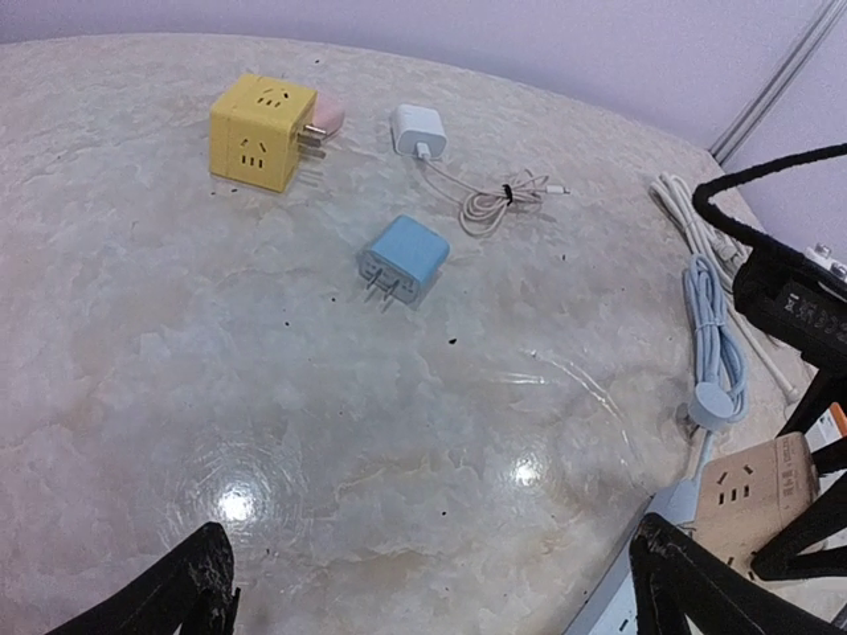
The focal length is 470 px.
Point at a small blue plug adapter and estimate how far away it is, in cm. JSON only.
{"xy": [401, 261], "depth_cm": 28.0}
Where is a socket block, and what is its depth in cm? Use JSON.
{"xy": [257, 119], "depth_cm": 26.7}
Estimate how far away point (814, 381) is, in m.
0.168
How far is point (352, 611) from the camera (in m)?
0.187
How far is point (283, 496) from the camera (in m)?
0.208
